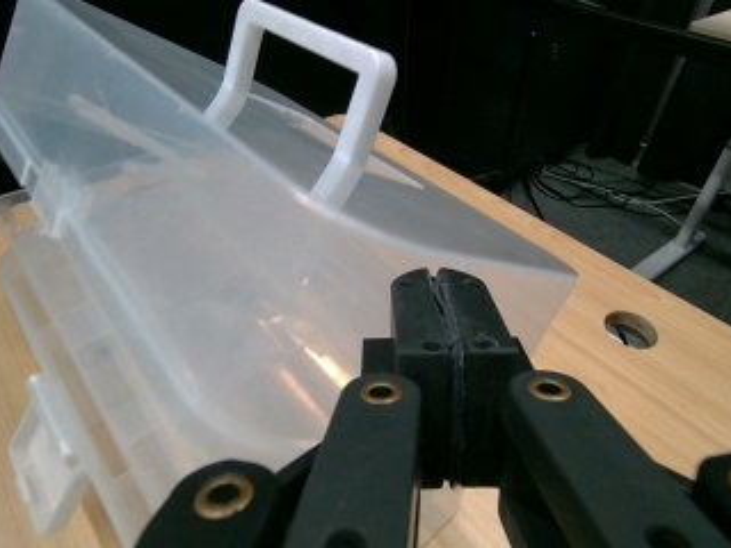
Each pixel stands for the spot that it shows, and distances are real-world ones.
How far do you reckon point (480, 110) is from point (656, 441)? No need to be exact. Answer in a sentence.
The straight-line distance between point (480, 110) and point (656, 441) is 1.5 m.
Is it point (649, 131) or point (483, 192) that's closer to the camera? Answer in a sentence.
Between point (649, 131) and point (483, 192), the one that comes first in depth is point (483, 192).
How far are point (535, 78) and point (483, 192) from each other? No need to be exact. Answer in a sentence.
As the crow flies, point (535, 78) to point (483, 192) is 1.1 m.
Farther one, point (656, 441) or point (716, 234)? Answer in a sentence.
Depth comparison of point (656, 441) and point (716, 234): the farther is point (716, 234).
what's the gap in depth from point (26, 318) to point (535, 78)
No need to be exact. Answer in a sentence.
Point (535, 78) is farther from the camera than point (26, 318) by 1.3 m.
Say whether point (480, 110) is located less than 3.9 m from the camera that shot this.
Yep
